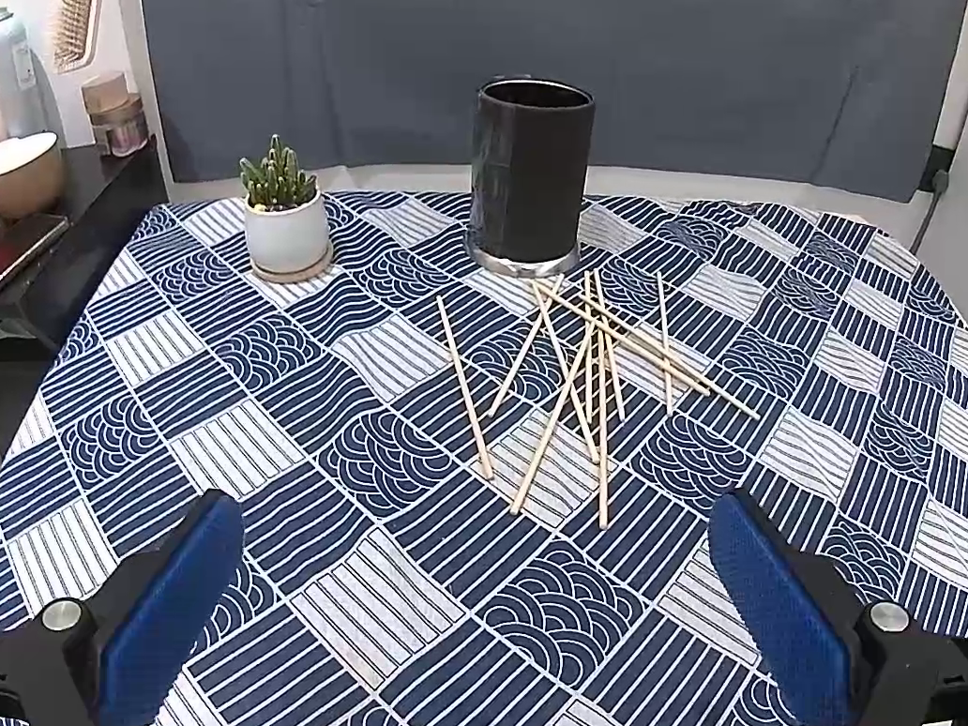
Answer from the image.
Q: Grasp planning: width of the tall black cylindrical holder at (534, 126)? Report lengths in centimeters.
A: 10.3 cm.
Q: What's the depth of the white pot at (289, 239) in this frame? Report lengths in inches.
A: 19.3 in.
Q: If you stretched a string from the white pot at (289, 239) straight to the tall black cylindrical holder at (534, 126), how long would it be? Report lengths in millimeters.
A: 234 mm.
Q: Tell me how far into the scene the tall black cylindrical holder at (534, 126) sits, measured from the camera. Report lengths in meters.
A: 0.458 m.
